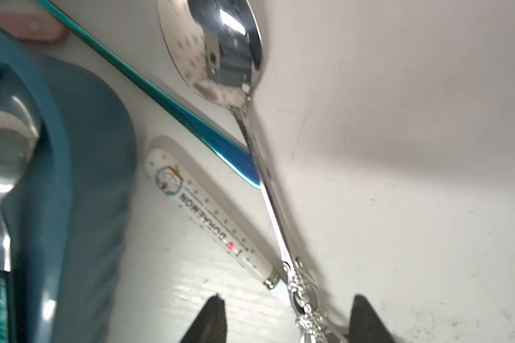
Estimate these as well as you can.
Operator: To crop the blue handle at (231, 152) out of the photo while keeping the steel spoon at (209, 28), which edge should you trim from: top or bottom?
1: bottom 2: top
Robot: 1
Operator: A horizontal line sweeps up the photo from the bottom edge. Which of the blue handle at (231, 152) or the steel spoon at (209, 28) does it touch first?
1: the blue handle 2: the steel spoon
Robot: 1
